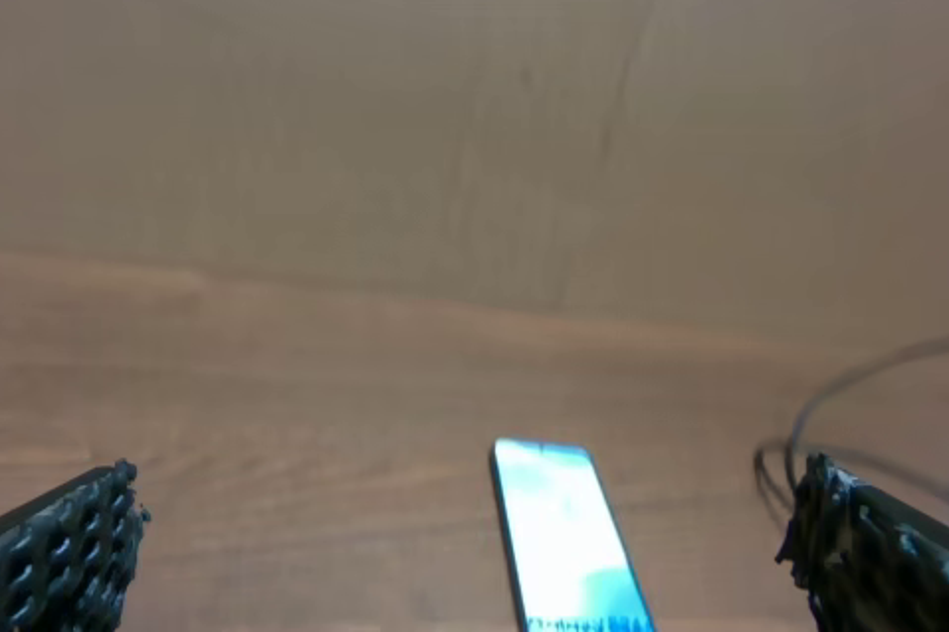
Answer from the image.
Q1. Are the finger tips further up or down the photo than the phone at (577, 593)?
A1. Up

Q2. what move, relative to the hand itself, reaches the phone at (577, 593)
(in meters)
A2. Right: 0.075 m, then down: 0.249 m, then forward: 0.177 m

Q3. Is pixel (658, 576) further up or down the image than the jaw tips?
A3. Down

